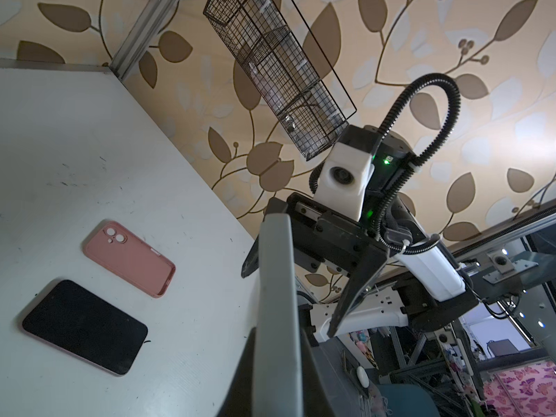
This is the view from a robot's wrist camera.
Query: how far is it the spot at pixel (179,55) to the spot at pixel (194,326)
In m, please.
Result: Just about 0.66 metres.
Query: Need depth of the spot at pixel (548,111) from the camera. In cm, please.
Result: That's 55 centimetres.
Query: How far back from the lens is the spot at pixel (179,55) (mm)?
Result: 651 millimetres, roughly.
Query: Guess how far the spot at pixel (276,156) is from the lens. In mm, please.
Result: It's roughly 722 millimetres from the lens.
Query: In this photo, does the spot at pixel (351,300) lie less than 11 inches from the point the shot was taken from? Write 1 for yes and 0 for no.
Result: 1
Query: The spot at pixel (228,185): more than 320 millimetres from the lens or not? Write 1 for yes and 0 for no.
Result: 1
